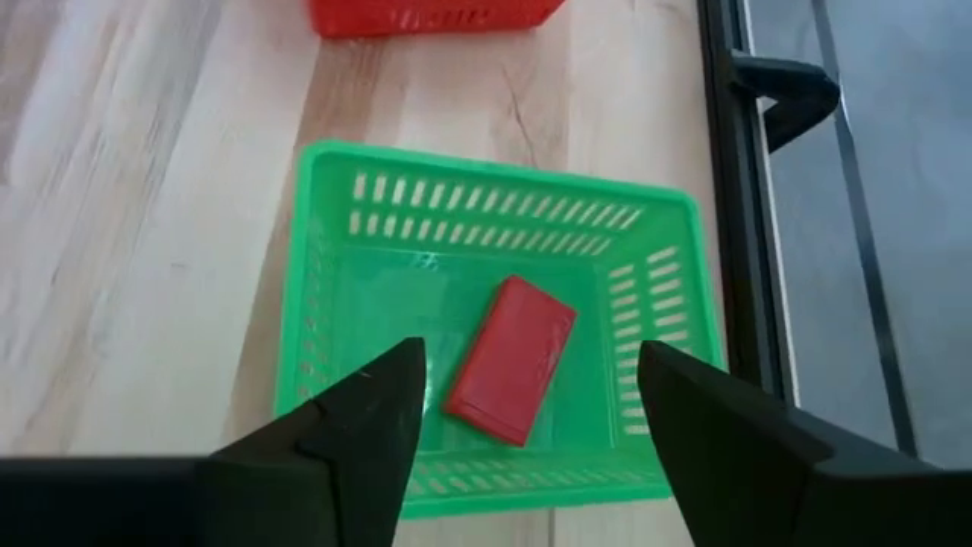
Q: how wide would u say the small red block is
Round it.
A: roughly 3 cm
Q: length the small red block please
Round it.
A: roughly 6 cm
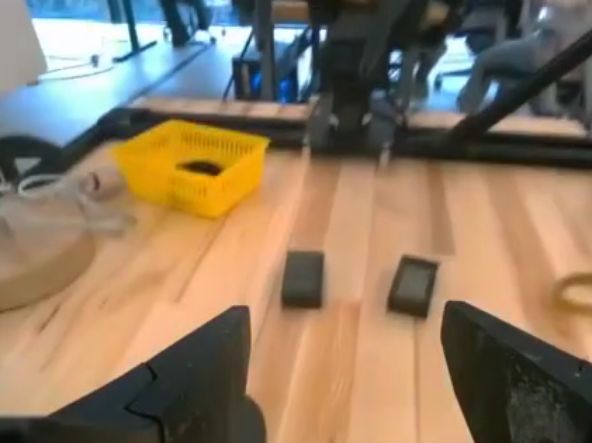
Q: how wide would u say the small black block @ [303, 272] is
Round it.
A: roughly 3 cm
